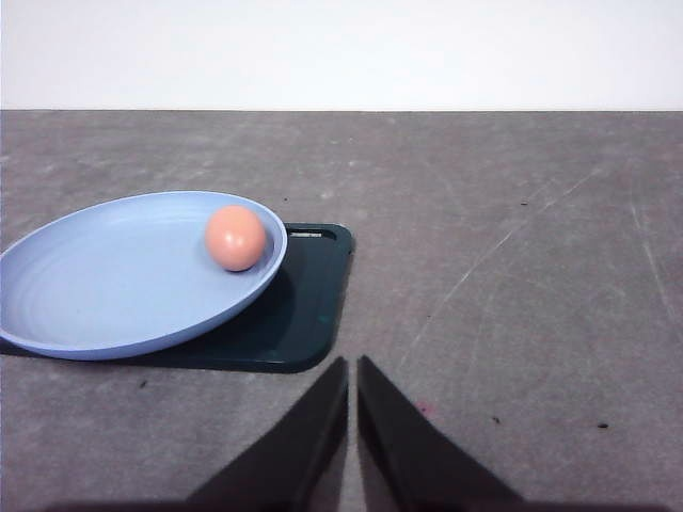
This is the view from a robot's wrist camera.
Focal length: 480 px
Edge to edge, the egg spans 0.042 metres.
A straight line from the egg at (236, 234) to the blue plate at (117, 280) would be 0.096 metres long.
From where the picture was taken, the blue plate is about 0.353 metres away.
